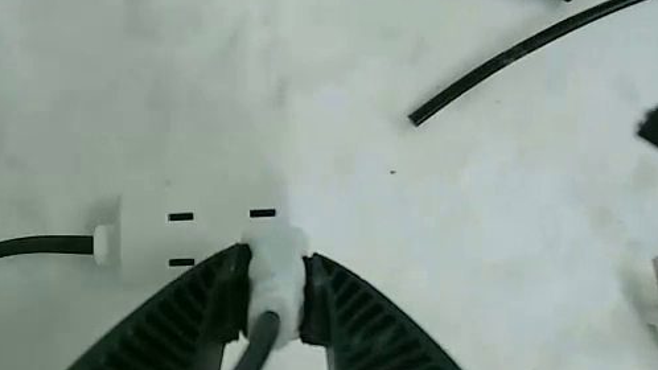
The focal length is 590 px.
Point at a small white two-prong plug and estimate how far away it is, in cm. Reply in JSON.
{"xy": [276, 267], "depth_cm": 12.6}
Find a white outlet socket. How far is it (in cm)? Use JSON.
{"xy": [184, 237], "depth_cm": 17.7}
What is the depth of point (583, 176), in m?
0.187
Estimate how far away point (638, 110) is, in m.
0.190
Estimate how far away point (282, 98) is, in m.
0.183
